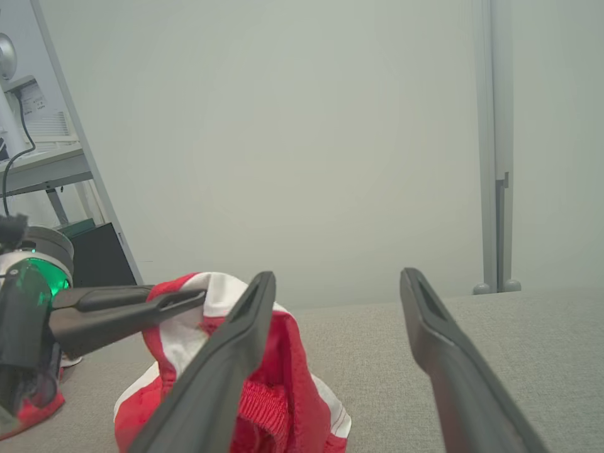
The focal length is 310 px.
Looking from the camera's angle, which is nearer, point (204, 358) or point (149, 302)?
point (204, 358)

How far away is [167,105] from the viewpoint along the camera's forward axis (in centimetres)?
77.3

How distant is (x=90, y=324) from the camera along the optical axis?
0.561ft

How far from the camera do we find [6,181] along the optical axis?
1002 mm

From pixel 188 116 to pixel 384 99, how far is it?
449 mm

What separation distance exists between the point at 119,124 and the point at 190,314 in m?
0.783

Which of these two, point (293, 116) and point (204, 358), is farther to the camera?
point (293, 116)

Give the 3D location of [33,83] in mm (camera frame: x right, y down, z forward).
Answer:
(-778, -414, 979)

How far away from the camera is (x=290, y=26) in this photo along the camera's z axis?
658mm

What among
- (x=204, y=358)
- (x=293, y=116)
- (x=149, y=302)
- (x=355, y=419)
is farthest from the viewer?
(x=293, y=116)

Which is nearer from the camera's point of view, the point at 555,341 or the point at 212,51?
the point at 555,341

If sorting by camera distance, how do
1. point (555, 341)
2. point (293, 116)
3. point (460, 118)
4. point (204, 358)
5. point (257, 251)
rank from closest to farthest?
point (204, 358) < point (555, 341) < point (460, 118) < point (293, 116) < point (257, 251)

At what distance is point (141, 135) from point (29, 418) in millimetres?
638

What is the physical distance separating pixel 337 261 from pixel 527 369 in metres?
0.518

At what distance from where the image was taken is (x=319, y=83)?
67.9 centimetres

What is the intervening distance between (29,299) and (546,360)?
42.0cm

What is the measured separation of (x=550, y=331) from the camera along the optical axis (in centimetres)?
31.8

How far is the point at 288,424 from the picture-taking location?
0.646 ft

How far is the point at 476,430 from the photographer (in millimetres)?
53

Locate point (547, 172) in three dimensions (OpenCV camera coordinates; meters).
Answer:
(0.513, -0.115, 0.602)

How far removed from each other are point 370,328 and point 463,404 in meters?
0.369

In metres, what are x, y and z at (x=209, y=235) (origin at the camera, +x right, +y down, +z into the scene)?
(-0.242, 0.026, 0.842)

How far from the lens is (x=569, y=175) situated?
1.941 feet
